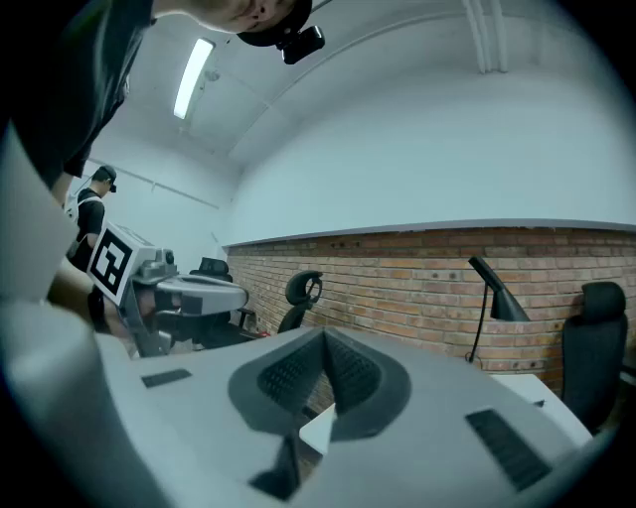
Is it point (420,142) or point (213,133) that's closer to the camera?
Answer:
Point (420,142)
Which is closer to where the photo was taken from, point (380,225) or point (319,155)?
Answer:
Point (380,225)
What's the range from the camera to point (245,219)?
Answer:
Roughly 6.5 feet
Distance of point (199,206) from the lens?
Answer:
Roughly 7.5 feet
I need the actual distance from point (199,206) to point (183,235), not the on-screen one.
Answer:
Roughly 2.0 feet
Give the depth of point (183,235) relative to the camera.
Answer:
Roughly 6.8 feet
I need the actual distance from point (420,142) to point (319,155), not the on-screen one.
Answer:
Roughly 2.8 feet
